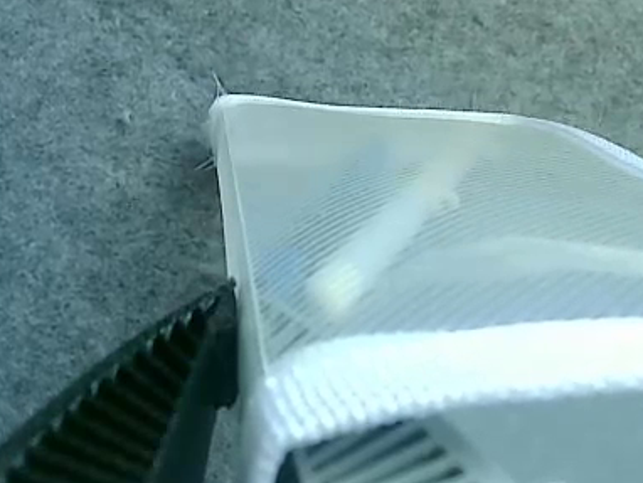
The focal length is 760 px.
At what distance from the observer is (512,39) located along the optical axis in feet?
1.054

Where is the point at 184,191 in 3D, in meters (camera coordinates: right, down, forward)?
(-0.053, -0.020, 0.293)

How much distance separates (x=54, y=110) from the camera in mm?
292

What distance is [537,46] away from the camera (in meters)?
0.322

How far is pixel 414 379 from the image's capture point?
0.330 ft

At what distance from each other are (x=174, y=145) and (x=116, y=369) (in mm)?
195

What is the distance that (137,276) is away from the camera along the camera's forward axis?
285 mm

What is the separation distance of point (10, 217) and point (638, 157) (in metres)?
0.251

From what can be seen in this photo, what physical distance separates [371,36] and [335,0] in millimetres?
21

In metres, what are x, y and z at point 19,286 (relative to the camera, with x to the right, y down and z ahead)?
(-0.113, 0.017, 0.279)

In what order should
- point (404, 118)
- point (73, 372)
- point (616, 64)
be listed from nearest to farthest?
point (73, 372), point (404, 118), point (616, 64)

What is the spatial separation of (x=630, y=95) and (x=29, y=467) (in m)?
0.297

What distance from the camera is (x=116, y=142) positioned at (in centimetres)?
29.3

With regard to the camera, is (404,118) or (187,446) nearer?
(187,446)

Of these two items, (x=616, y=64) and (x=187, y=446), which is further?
(x=616, y=64)

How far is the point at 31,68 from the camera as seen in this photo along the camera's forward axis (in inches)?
11.57

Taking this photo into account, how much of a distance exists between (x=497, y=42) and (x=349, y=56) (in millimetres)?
63

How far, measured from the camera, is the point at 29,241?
0.283m

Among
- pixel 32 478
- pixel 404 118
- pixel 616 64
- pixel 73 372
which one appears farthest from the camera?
pixel 616 64

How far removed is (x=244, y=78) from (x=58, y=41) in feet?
0.253

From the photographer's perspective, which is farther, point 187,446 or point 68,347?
point 68,347

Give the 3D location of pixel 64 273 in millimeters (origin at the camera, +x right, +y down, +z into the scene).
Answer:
(-97, 12, 282)

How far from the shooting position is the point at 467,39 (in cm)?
31.9
